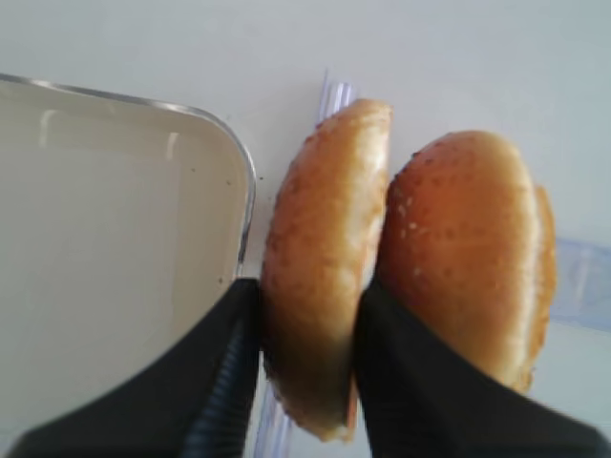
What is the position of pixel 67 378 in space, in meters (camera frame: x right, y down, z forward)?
(-0.111, 0.076, 0.217)

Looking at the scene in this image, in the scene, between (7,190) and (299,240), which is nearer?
(299,240)

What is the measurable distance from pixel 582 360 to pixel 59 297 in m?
0.23

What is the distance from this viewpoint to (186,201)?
0.21 metres

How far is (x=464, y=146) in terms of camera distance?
0.12 meters

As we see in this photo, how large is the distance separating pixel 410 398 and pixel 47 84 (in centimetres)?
20.2

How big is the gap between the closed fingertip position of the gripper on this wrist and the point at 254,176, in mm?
91

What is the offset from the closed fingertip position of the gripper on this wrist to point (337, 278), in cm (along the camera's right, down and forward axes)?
(0.6, -1.2, -2.9)

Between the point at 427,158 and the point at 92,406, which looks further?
the point at 427,158

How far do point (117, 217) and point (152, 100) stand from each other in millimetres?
54

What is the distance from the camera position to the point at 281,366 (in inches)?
4.21

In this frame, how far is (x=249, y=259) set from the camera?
205 mm

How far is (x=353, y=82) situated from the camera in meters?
0.19

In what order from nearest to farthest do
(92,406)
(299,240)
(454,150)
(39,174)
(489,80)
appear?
(92,406)
(299,240)
(454,150)
(489,80)
(39,174)

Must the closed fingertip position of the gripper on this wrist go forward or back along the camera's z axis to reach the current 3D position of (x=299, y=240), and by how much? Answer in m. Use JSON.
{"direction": "back", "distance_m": 0.025}

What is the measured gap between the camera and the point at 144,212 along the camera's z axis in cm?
20.7

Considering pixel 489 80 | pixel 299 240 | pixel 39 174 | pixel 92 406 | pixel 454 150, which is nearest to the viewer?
pixel 92 406

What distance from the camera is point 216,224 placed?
0.675 ft

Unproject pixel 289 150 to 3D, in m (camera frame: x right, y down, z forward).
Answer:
(-0.008, -0.028, 0.199)

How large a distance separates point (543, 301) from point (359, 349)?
42 mm

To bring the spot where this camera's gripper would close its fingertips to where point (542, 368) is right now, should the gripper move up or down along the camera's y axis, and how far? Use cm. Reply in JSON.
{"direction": "down", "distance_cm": 3.9}

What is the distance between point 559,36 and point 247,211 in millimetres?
144

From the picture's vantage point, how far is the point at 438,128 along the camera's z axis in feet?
0.63

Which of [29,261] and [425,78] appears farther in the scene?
[29,261]

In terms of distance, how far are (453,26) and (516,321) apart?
13.1 cm

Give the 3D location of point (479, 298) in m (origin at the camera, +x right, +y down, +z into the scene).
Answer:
(0.038, 0.019, 0.104)

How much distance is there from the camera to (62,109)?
0.20 metres
